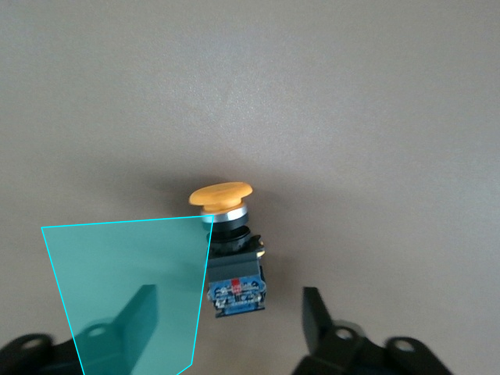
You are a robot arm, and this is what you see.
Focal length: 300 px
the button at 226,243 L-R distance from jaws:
0.4 cm to the left.
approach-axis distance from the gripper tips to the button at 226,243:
1.8 cm.
